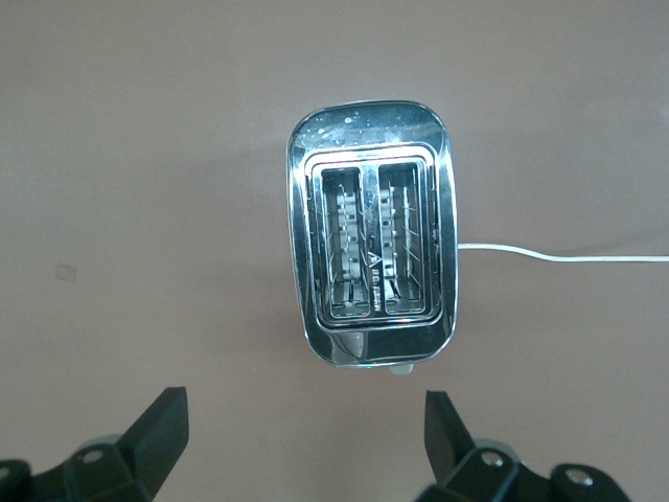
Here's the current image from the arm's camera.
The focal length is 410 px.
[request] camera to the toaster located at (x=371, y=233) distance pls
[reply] 37.3 centimeters.
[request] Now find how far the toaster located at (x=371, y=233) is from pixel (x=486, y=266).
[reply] 25.7 centimeters.
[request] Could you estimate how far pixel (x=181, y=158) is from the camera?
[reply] 54.9 centimeters.
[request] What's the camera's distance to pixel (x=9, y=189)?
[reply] 56.0 centimeters.
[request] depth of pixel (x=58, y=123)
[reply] 54.7 centimeters.
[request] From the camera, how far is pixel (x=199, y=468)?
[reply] 61.2 centimeters.
